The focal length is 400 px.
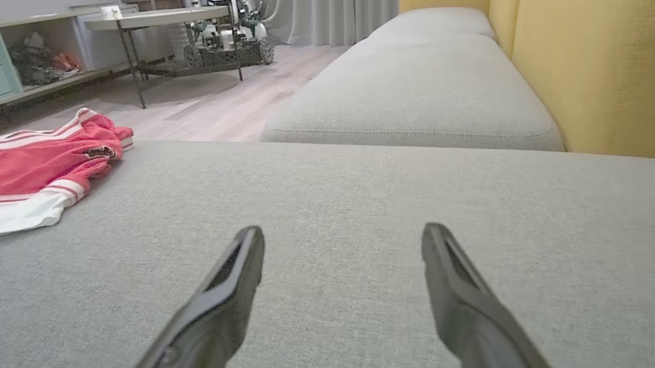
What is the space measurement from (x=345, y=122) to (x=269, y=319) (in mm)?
500

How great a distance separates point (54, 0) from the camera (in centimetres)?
240.0

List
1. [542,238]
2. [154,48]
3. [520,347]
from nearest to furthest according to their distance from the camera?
[520,347] → [542,238] → [154,48]

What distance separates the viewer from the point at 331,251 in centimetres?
31.8

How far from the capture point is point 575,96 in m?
0.643

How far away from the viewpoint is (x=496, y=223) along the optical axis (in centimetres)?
33.4

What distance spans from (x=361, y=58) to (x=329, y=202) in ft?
2.674

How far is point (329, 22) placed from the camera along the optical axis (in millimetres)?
3697

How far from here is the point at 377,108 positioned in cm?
73.5

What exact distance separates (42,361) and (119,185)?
0.775 feet

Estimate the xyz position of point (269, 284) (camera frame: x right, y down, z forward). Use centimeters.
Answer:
(-4.1, 7.3, 29.4)

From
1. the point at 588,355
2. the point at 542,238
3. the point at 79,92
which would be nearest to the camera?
the point at 588,355

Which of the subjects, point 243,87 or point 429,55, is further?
point 243,87

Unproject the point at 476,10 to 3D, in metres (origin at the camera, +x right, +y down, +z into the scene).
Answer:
(0.918, -1.061, 2.405)

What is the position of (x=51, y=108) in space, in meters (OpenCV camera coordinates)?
(-1.649, -0.448, 2.400)

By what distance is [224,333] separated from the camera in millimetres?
78

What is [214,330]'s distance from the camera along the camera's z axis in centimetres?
7.5

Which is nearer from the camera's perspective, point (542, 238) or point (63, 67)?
point (542, 238)

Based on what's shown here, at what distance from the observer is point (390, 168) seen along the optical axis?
17.39 inches

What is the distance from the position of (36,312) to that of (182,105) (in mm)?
2063

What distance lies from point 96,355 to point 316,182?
0.790ft

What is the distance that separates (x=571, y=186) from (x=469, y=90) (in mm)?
450

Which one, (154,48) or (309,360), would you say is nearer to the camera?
(309,360)
